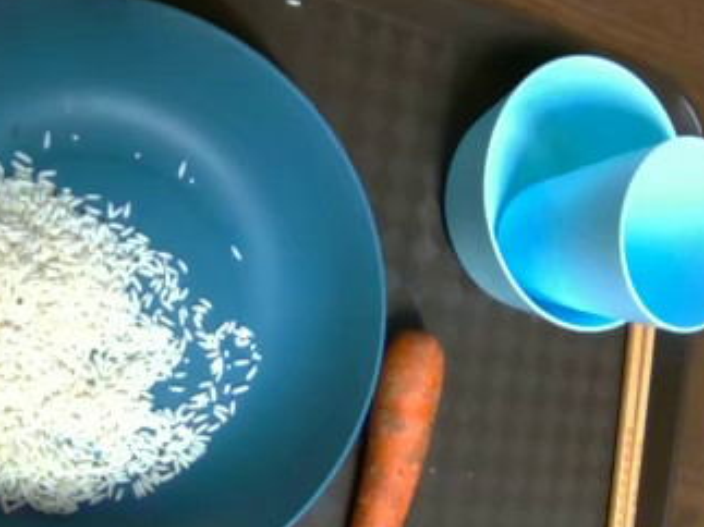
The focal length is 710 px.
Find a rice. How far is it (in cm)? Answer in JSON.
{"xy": [14, 299], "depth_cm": 25.4}
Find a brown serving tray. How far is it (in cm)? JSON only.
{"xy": [402, 55], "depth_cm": 32.4}
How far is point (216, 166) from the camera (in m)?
0.283
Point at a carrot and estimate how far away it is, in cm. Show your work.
Position in the image: (410, 373)
Endpoints: (362, 477), (415, 490)
Size in the image = sqrt((415 - 362)^2 + (490 - 477)^2) = 55 px
True size: about 2.4 cm
Distance from the camera = focal length * true size / size in the image = 710 * 2.4 / 55 = 31.0 cm
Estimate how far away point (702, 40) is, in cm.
40.3
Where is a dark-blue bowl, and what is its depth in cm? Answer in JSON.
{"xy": [92, 66], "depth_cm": 25.0}
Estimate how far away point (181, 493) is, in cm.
28.1
